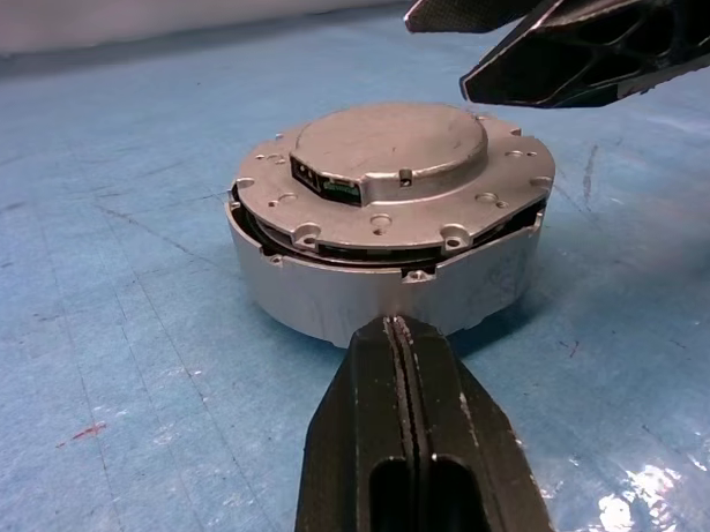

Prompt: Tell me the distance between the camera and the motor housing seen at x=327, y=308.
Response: 107 millimetres from the camera.

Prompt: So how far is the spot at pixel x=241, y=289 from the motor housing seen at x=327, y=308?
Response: About 59 millimetres.

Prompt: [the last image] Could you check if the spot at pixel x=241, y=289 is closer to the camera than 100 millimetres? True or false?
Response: false

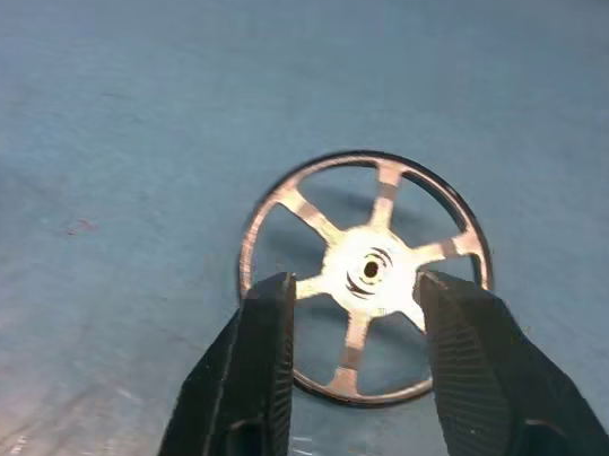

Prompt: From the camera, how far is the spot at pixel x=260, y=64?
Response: The spot at pixel x=260, y=64 sits about 240 millimetres away.

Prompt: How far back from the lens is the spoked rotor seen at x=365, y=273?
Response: The camera is 132 millimetres from the spoked rotor seen at x=365, y=273.

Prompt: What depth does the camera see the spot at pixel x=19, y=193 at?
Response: It's 179 millimetres away.

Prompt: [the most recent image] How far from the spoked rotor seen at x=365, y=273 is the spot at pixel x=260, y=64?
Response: roughly 154 millimetres

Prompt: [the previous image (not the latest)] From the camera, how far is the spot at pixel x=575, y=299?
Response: About 145 millimetres.

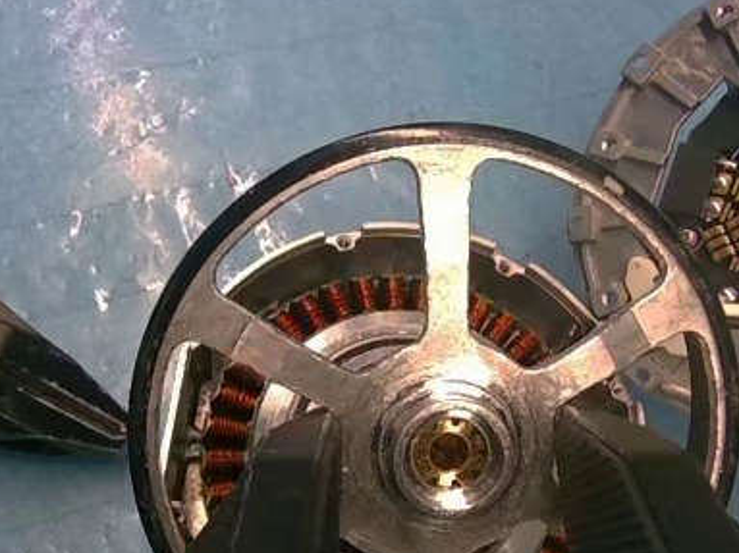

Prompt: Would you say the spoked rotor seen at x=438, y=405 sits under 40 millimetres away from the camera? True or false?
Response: false

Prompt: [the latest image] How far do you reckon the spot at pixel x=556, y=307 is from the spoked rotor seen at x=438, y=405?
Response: 34 millimetres

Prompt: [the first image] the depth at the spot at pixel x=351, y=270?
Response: 99 millimetres or so.

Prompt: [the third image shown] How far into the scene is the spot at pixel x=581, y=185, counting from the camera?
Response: 104 millimetres.

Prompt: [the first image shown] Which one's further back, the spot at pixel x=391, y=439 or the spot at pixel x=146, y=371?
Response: That would be the spot at pixel x=146, y=371.

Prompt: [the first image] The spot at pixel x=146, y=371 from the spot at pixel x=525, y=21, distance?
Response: About 128 millimetres.

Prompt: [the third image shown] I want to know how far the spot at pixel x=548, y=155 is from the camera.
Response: Close to 103 millimetres.

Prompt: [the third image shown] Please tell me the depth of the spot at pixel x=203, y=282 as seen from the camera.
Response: 102 millimetres.

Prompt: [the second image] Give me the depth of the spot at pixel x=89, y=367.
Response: It's about 148 millimetres away.

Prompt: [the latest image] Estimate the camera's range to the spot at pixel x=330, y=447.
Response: The camera is 83 millimetres from the spot at pixel x=330, y=447.

